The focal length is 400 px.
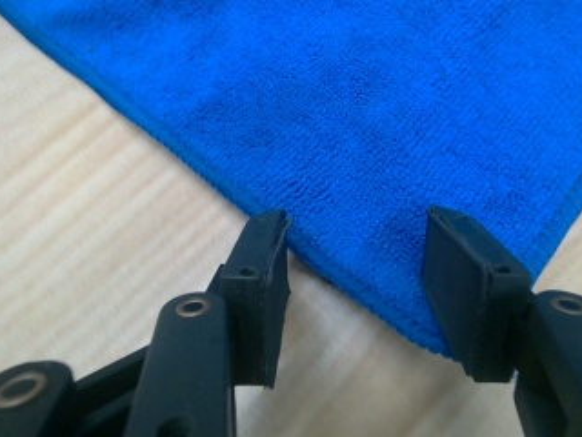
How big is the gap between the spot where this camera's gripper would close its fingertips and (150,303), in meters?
0.060

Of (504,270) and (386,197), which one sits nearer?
(504,270)

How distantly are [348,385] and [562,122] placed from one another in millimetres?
95

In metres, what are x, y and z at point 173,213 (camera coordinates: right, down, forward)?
(-0.036, -0.001, 0.125)

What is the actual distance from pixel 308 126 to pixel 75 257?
0.264ft

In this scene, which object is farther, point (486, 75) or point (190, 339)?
point (486, 75)

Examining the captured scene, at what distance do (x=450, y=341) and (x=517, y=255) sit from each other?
1.20 inches

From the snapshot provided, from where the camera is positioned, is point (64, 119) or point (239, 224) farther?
point (64, 119)

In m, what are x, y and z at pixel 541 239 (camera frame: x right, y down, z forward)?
(0.062, 0.005, 0.093)

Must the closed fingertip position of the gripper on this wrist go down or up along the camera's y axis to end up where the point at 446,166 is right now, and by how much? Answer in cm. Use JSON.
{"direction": "up", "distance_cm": 2.2}

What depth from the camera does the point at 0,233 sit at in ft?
0.423

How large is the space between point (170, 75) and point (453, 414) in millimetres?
137

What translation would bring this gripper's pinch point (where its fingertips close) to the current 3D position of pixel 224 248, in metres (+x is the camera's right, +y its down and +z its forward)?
(-0.037, 0.001, 0.006)

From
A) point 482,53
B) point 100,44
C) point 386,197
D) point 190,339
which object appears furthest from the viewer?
point 100,44

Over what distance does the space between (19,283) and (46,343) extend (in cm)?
2.1

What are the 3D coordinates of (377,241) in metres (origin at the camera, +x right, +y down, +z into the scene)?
(0.022, 0.006, 0.098)

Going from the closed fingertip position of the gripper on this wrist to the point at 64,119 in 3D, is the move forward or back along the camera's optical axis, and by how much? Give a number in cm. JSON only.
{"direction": "forward", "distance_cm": 3.1}

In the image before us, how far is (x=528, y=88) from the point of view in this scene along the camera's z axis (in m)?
0.116

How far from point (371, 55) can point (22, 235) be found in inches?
4.91

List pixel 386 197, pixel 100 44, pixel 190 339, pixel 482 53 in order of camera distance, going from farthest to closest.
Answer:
pixel 100 44 → pixel 482 53 → pixel 386 197 → pixel 190 339

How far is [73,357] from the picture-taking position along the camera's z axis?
11.2 centimetres

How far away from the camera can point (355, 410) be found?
99mm

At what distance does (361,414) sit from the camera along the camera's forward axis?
0.098m

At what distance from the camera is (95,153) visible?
0.447 ft

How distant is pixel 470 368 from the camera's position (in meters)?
0.074

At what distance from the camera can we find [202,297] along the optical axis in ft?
0.238

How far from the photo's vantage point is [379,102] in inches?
4.68
